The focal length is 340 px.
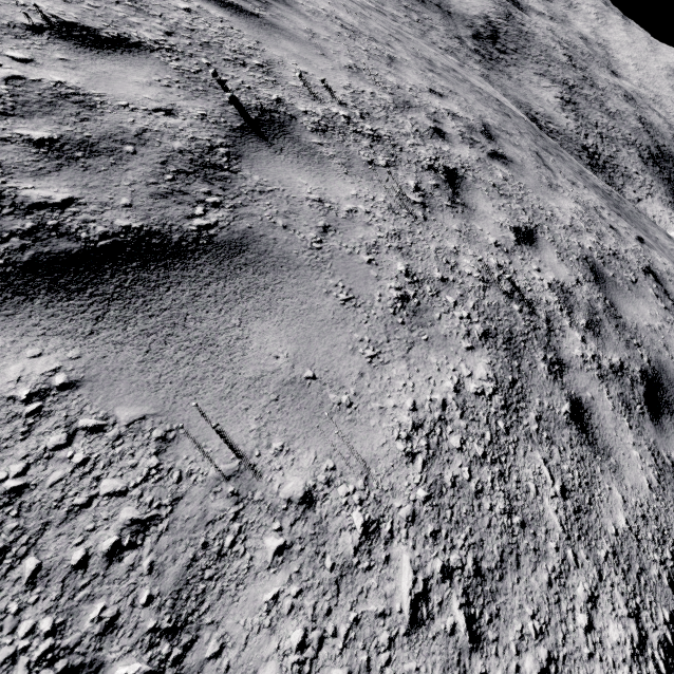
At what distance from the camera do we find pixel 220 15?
345 cm

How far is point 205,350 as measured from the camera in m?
1.38

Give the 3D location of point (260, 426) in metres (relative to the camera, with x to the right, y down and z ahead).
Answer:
(-0.30, 0.35, 1.31)

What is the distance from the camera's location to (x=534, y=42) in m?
72.2

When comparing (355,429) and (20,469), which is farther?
(355,429)

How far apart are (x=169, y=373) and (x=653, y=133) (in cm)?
11433

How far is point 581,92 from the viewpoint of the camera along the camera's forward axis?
68.8 metres

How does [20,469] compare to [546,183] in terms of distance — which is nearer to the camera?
[20,469]

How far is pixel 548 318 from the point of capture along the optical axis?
2.90m

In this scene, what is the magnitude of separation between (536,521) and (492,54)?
77.3m

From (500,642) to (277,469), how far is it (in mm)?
1043

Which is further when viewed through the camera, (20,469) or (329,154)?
(329,154)

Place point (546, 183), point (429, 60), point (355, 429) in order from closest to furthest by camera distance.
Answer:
1. point (355, 429)
2. point (546, 183)
3. point (429, 60)

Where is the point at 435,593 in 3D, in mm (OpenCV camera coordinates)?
(364, 947, 1249)

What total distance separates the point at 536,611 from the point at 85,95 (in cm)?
336

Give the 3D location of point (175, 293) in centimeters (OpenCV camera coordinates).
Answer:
(-70, -19, 147)

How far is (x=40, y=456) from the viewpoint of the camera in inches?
38.6

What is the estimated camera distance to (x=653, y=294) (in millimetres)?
4725

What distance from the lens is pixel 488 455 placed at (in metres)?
1.73

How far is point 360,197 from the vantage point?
2634 millimetres

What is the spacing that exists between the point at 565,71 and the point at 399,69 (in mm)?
96048

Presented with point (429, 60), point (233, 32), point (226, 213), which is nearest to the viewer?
point (226, 213)

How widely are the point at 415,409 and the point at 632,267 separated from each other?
537 cm
